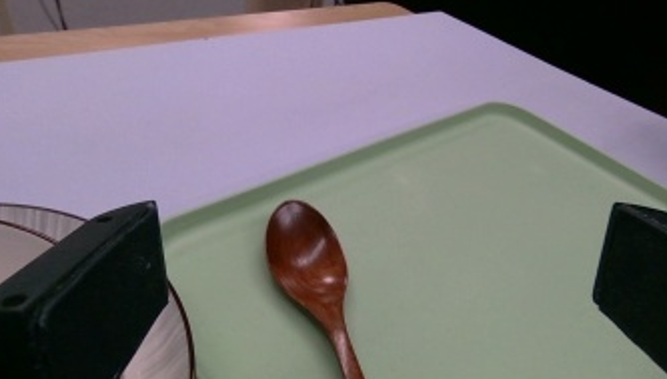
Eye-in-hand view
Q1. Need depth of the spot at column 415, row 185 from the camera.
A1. Its depth is about 31.0 cm.

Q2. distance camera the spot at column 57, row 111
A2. It's 30.7 cm away.

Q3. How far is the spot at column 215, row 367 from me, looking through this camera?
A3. Around 18.3 cm.

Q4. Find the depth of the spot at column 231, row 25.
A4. Approximately 53.7 cm.

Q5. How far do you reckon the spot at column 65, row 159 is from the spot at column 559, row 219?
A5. Roughly 33.7 cm in a straight line.

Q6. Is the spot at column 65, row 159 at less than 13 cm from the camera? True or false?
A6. false

